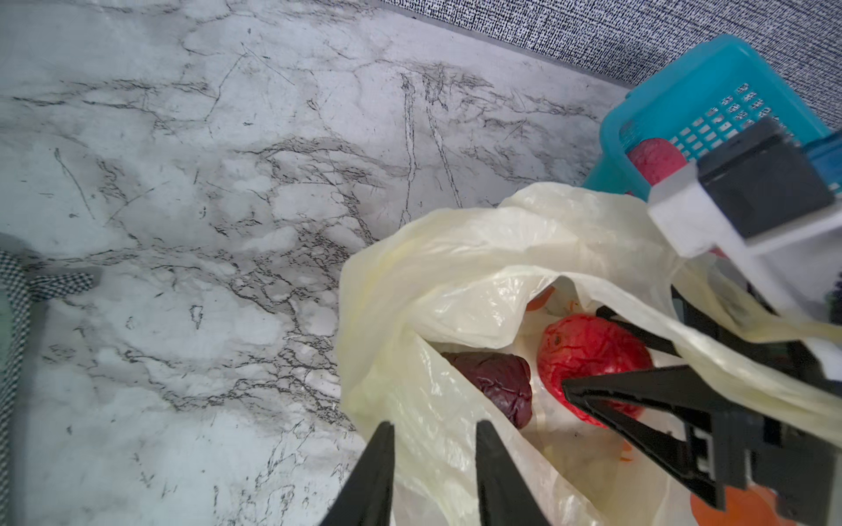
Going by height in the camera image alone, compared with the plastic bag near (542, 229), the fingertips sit lower.
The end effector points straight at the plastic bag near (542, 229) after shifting 0.058 meters to the right and 0.036 meters up.
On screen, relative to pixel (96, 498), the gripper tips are higher.
